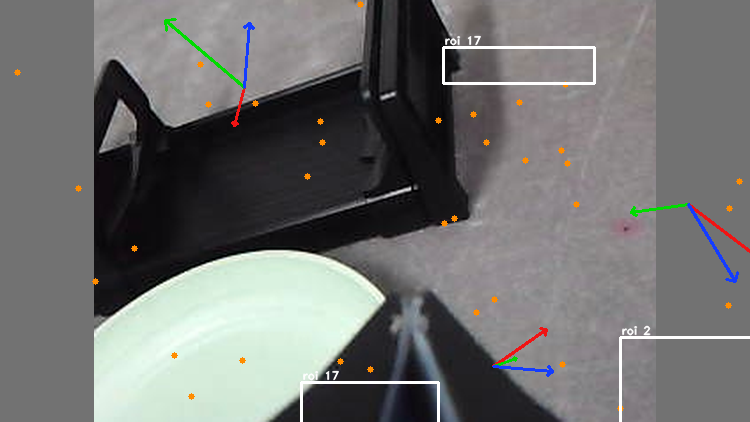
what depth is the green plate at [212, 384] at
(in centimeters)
36.4 cm.
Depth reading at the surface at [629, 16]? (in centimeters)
38.8 cm.
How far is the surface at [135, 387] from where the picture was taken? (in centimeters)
38.2 cm.
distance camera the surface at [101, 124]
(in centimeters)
41.2 cm.
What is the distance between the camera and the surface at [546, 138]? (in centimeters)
36.2 cm.
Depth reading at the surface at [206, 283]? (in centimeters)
37.3 cm.
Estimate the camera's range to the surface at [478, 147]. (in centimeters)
38.0 cm.
